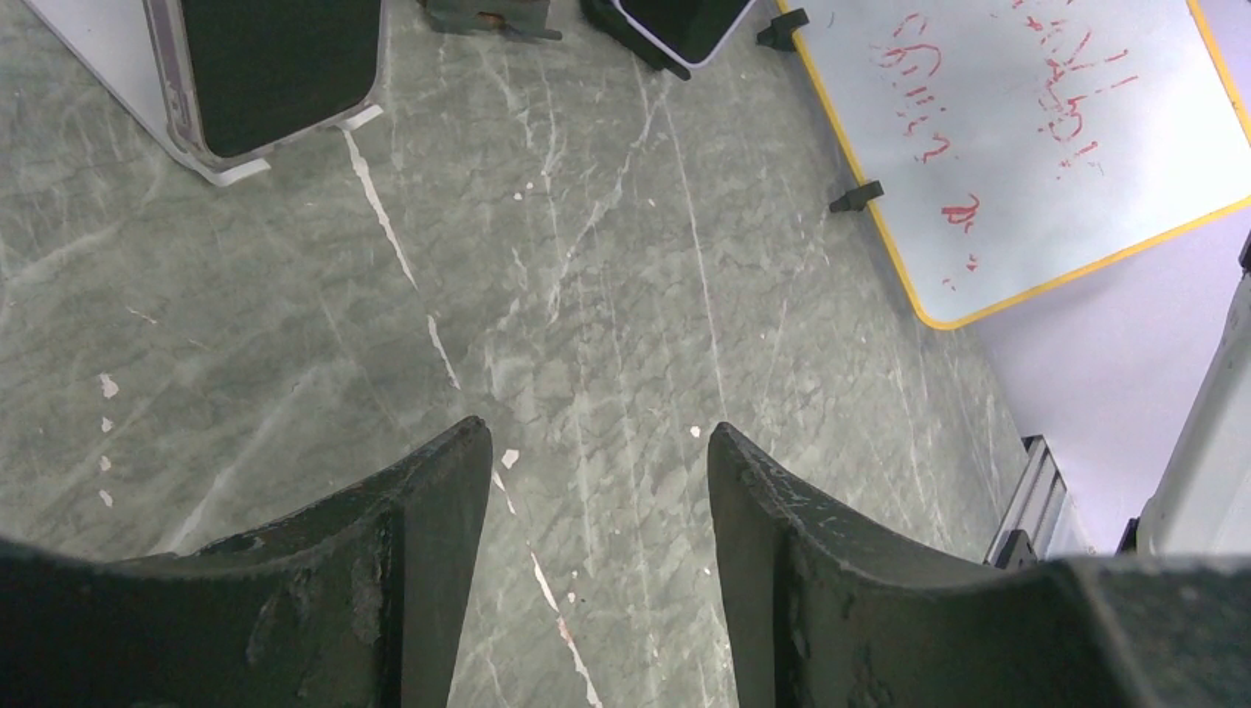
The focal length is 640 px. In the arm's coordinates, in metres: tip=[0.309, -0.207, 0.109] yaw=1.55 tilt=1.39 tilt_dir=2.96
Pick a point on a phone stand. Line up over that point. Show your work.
Phone stand: at (111, 50)
Going straight down, the gripper lands at: (413, 505)
Offset right in the picture ≈ -0.121 m
Offset up in the picture ≈ 0.118 m
Picture right, in the arm's axes = (cos(yaw), sin(yaw)) = (cos(1.55), sin(1.55)) = (0.021, 1.000)
Picture up, in the arm's axes = (-sin(yaw), cos(yaw)) = (-1.000, 0.021)
Move = offset right * picture right + offset up * picture up = -0.121 * (0.021, 1.000) + 0.118 * (-1.000, 0.021) = (-0.121, -0.119) m
Goal = tip + move = (0.309, -0.207) + (-0.121, -0.119) = (0.188, -0.326) m
Distance to move = sqrt((-0.121)^2 + (-0.119)^2) = 0.170 m
Lined up already (within 0.02 m)? 0.170 >= 0.02, so no
